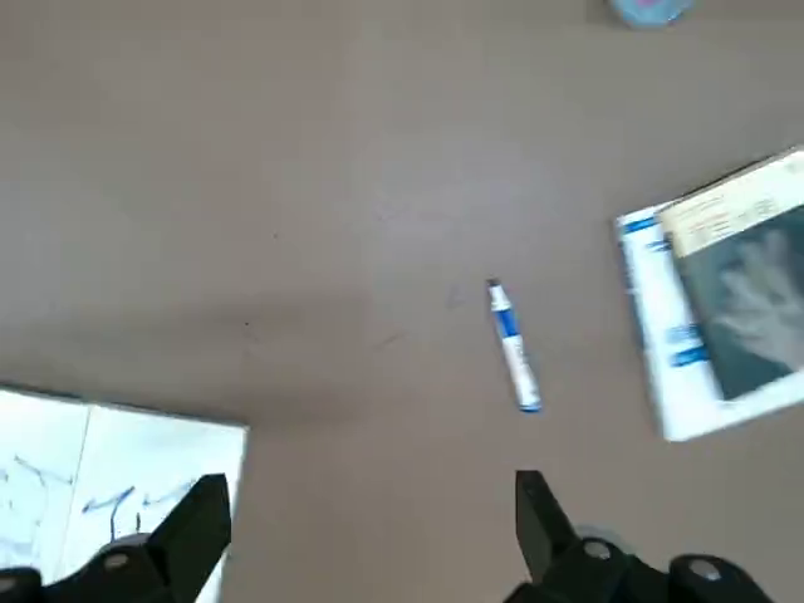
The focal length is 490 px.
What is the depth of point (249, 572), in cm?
47.3
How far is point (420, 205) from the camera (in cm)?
45.9
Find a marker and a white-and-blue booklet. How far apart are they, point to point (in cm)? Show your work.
Marker: at (529, 398), depth ≈ 48.2 cm
White-and-blue booklet: at (93, 474), depth ≈ 44.2 cm
Offset across the image ≈ 41.4 cm
Depth offset = 48.2 - 44.2 = 4.0 cm
Distance = √(offset across the image² + depth offset²) = √(41.4² + 4.0²) = 41.6 cm
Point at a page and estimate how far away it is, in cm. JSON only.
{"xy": [43, 427], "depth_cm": 43.1}
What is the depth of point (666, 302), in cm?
47.9
